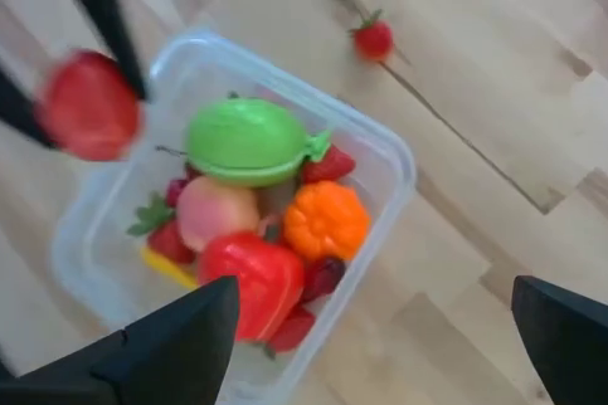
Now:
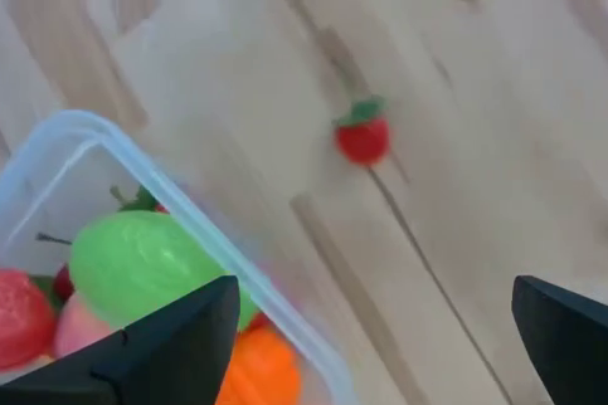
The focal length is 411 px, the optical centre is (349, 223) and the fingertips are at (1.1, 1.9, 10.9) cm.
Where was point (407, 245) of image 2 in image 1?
[426, 112]
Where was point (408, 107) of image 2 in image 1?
[401, 14]
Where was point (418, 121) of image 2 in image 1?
[410, 22]
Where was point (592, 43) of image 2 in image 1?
out of view
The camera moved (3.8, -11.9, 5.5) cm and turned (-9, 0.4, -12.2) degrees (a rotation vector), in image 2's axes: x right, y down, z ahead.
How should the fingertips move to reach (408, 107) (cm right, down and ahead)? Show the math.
In image 1: (401, 14)
Lens distortion: small
Without the rotation = (401, 14) rotated by (9, -0.4, 12.2) degrees = (457, -56)
Parallax in y = -56 − 107 = -163 px
Pixels from centre = -56 − 223 = -279 px
Depth = (focal length × move down − pixels from centre × move ahead) / parallax = (411 × (-11.9) − (-279) × 5.5) / (-163) = (-4890.9 − (-1534.5)) / (-163) = -3356.4 / (-163) = 20.6 cm
Right of the camera = (x − centre x) × depth / focal length = (408 − 349) × 20.6 / 411 = 3.0 cm
Down from the camera = (y − centre y) × depth / focal length = (107 − 223) × 20.6 / 411 = -5.8 cm
Offset = (right, down, depth) − fingertips = (3.0, -5.8, 20.6) − (1.1, 1.9, 10.9) = (1.9, -7.7, 9.7) cm
Between the fingers? no
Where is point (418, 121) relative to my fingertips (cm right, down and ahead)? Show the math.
In image 1: (410, 22)
Lens distortion: small
Without the rotation = (410, 22) rotated by (9, -0.4, 12.2) degrees = (465, -45)
Parallax in y = -45 − 121 = -166 px
Pixels from centre = -45 − 223 = -268 px
Depth = (focal length × move down − pixels from centre × move ahead) / parallax = (411 × (-11.9) − (-268) × 5.5) / (-166) = (-4890.9 − (-1474)) / (-166) = -3416.9 / (-166) = 20.6 cm
Right of the camera = (x − centre x) × depth / focal length = (418 − 349) × 20.6 / 411 = 3.5 cm
Down from the camera = (y − centre y) × depth / focal length = (121 − 223) × 20.6 / 411 = -5.1 cm
Offset = (right, down, depth) − fingertips = (3.5, -5.1, 20.6) − (1.1, 1.9, 10.9) = (2.4, -7.0, 9.7) cm
Between the fingers? no
